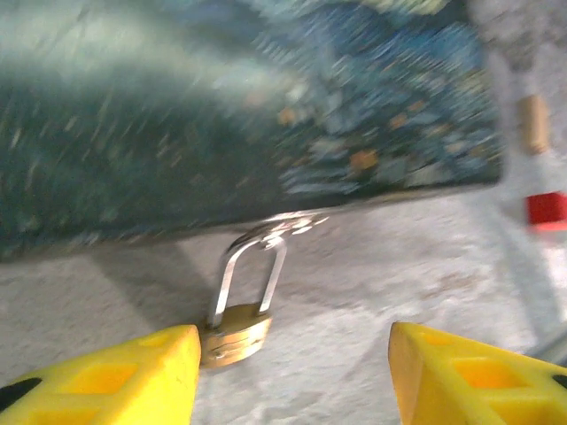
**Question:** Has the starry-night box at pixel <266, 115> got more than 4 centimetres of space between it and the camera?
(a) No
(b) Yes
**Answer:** (b) Yes

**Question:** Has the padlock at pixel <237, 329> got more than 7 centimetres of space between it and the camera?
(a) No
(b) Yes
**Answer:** (b) Yes

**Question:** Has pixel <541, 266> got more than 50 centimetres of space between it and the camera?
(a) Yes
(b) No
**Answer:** (b) No

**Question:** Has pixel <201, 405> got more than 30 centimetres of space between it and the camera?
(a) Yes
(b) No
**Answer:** (b) No

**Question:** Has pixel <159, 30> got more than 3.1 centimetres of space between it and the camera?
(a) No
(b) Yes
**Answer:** (b) Yes

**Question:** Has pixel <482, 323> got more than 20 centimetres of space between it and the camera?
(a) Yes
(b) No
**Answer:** (a) Yes

